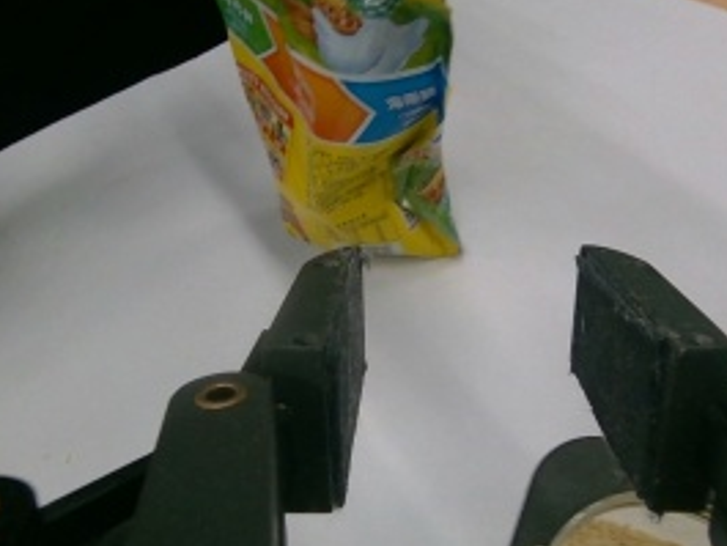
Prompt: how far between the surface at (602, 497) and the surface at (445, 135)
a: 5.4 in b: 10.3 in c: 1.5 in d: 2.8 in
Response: b

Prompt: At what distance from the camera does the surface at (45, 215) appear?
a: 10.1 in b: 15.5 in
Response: b

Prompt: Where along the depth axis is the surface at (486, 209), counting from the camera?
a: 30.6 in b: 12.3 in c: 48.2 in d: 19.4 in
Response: b

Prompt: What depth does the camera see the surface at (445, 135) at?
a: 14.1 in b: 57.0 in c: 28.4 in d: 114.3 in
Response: a

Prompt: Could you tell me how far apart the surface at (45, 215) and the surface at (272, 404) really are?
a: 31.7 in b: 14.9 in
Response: b

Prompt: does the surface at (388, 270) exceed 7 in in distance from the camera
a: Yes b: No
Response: a

